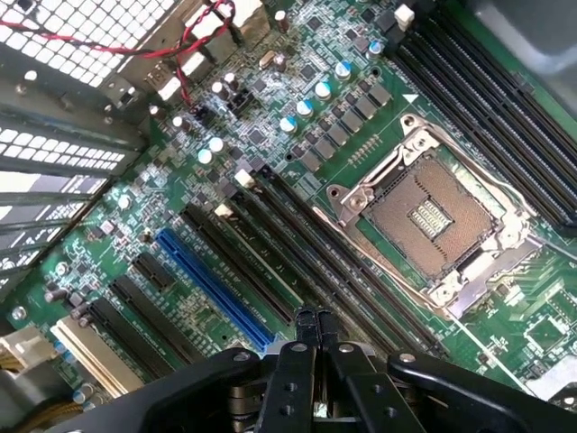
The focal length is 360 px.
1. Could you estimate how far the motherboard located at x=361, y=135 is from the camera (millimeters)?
approximately 197 millimeters
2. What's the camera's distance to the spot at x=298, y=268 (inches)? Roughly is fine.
approximately 8 inches
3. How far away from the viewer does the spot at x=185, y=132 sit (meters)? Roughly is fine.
approximately 0.21 meters
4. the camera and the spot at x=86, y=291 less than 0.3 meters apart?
yes
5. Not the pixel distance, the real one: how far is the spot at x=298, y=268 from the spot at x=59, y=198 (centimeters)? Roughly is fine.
approximately 13 centimeters
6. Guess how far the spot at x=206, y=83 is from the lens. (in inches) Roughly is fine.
approximately 8 inches
